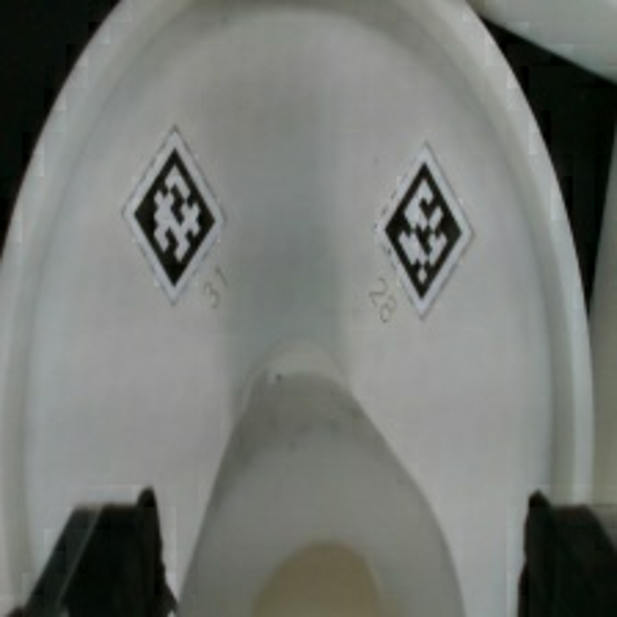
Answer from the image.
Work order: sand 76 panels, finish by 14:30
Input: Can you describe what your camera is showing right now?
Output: A pale, rounded flat part with printed markers on it sits behind a tapered, light-coloured piece, with dark gripper fingers at the lower edges of the view.
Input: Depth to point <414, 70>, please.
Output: 15.4 cm
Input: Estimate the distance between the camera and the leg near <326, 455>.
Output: 6.3 cm
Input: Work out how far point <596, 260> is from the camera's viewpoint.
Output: 16.0 cm
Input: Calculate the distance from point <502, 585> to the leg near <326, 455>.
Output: 12.8 cm
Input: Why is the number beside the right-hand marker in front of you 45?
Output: It isn't 45; the number beside the right-hand marker is 28.
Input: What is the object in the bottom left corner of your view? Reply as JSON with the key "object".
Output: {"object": "black gripper finger"}
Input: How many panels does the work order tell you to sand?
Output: The work order says to sand 76 panels.
